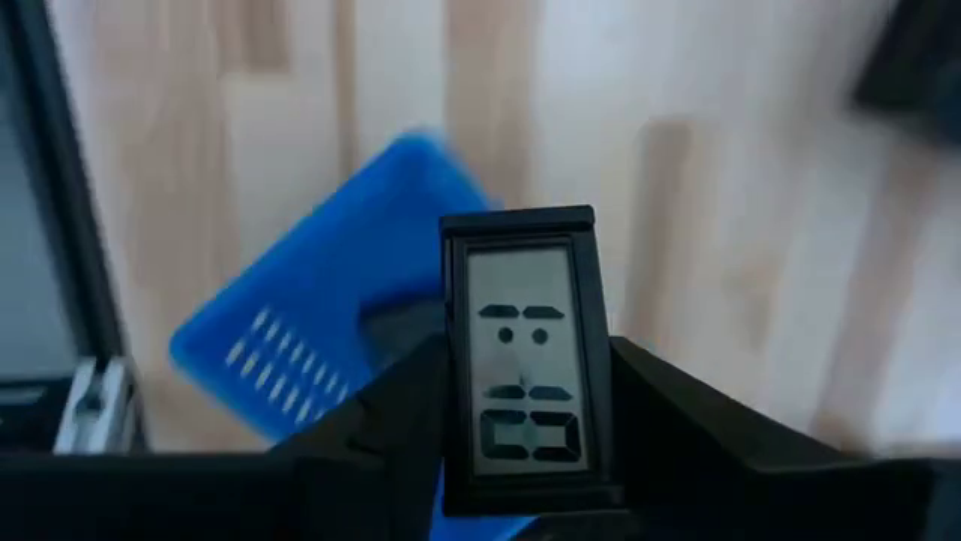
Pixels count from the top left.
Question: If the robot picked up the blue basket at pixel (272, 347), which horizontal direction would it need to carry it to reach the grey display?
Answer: Right.

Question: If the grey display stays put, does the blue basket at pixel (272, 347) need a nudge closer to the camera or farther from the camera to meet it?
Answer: Closer.

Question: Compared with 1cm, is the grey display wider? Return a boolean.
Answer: True

